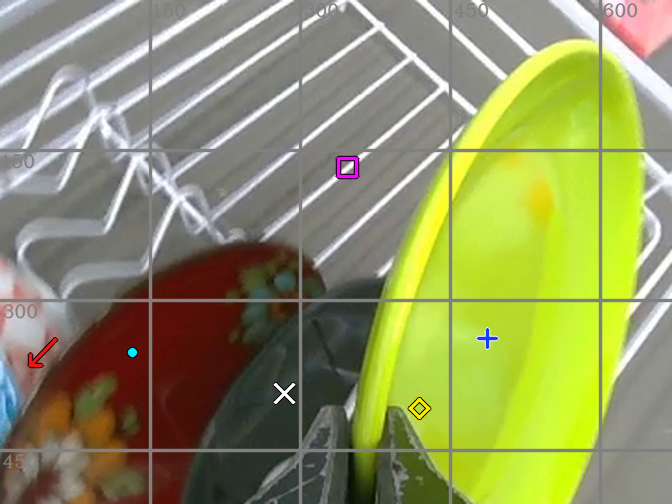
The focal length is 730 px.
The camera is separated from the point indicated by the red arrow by 0.27 m.
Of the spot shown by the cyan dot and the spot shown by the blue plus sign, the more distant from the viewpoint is the spot shown by the cyan dot.
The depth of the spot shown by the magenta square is 0.47 m.
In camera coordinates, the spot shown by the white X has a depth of 0.28 m.
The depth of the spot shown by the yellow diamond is 0.18 m.
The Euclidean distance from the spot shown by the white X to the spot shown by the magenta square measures 0.22 m.
